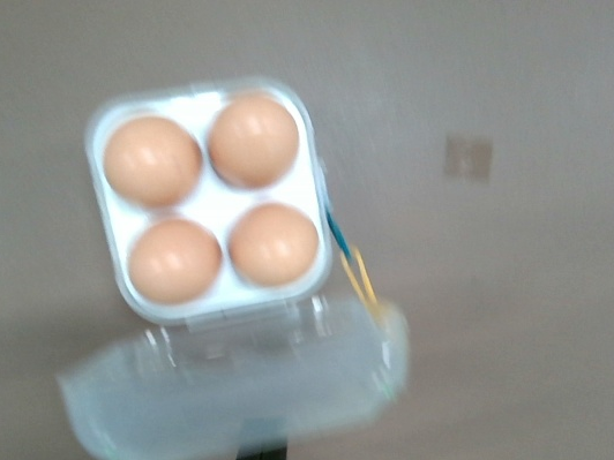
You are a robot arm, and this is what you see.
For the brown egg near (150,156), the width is 4.0 cm.
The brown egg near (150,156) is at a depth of 18.3 cm.
